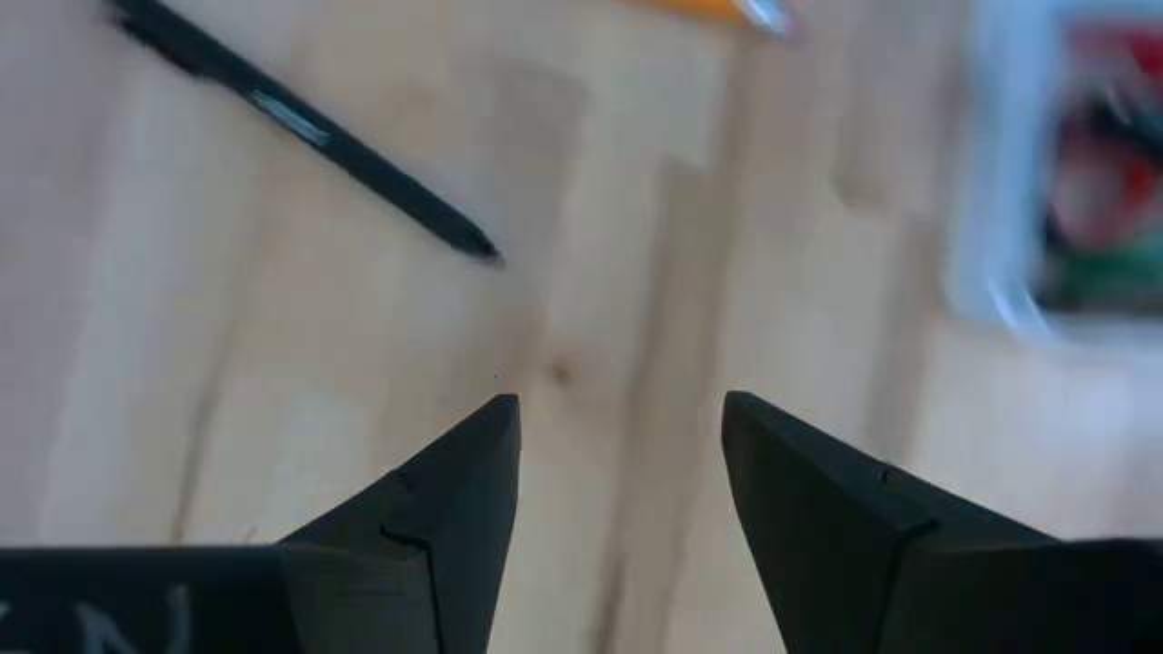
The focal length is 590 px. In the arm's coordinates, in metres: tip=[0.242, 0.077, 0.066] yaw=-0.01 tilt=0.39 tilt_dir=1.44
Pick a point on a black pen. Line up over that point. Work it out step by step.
Black pen: pixel (373, 166)
Spot straight below the gripper: (599, 392)
Gap right in the picture ≈ -0.070 m
Gap up in the picture ≈ 0.069 m
Picture right, in the arm's axes = (cos(yaw), sin(yaw)) = (cos(-0.01), sin(-0.01)) = (1.000, -0.010)
Picture up, in the arm's axes = (-sin(yaw), cos(yaw)) = (0.010, 1.000)
Move = gap right × picture right + gap up × picture up = -0.070 × (1.000, -0.010) + 0.069 × (0.010, 1.000) = (-0.069, 0.070) m
Target = tip + move = (0.242, 0.077) + (-0.069, 0.070) = (0.173, 0.147) m
Length of the move = √((-0.069)² + 0.070²) = 0.098 m
Lined up before moving (within 0.02 m)? 0.098 ≥ 0.02, so no
